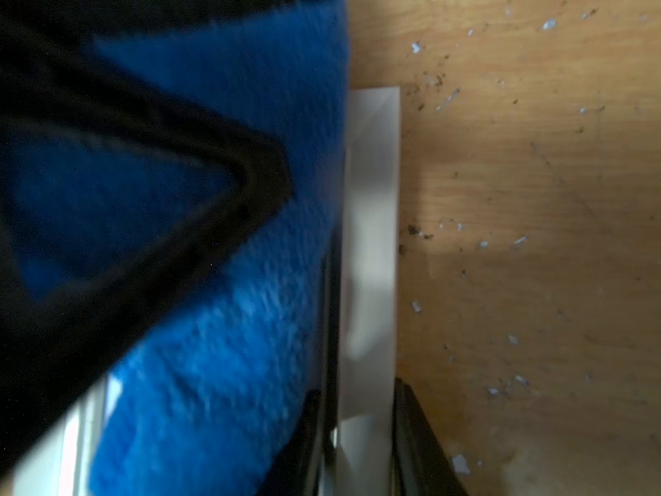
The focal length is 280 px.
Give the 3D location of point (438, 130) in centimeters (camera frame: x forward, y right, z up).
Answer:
(10.3, 4.1, 4.1)

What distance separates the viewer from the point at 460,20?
10.5 centimetres

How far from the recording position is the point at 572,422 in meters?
0.09

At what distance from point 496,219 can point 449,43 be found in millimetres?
66

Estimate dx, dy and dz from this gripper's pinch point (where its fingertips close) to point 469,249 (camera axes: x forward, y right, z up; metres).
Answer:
(0.002, 0.040, 0.050)

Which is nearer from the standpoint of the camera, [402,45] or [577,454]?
[577,454]

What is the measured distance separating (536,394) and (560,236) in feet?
0.16

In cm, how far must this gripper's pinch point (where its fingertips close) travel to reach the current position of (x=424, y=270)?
5.0

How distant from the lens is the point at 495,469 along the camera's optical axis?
88 millimetres

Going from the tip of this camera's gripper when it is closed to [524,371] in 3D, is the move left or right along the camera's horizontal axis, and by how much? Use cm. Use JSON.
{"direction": "right", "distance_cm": 5.5}

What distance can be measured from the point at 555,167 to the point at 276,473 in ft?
0.39

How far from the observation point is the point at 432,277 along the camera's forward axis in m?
0.10

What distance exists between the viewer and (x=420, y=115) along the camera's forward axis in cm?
10.5

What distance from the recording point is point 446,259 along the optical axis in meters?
0.10

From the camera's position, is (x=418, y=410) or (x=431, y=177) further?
(x=431, y=177)

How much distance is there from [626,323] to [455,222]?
0.06 meters

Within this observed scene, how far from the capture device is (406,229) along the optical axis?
4.00 inches

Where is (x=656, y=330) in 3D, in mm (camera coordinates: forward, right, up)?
(83, 102, -24)

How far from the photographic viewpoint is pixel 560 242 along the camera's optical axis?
3.57 inches

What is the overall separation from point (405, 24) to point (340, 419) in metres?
0.14

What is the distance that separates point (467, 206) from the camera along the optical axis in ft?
0.32

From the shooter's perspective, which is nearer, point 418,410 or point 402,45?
point 418,410

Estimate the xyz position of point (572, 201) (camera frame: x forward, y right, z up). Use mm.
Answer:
(91, 83, 15)

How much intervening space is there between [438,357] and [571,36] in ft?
0.38
